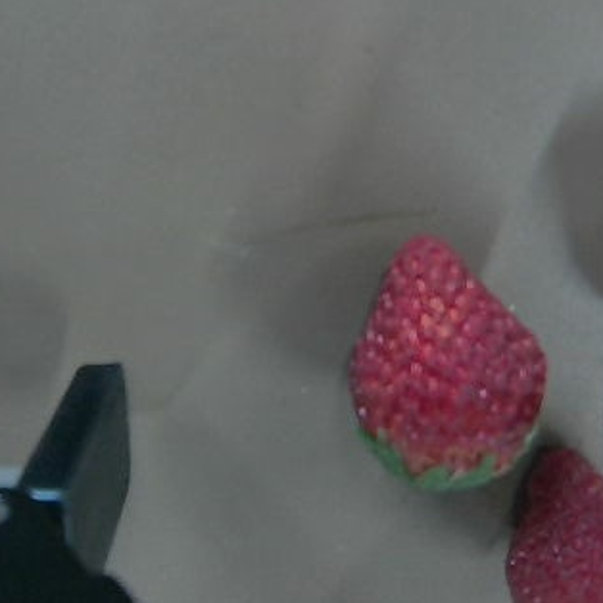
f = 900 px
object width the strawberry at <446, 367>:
3 centimeters
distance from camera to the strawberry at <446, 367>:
13 centimeters
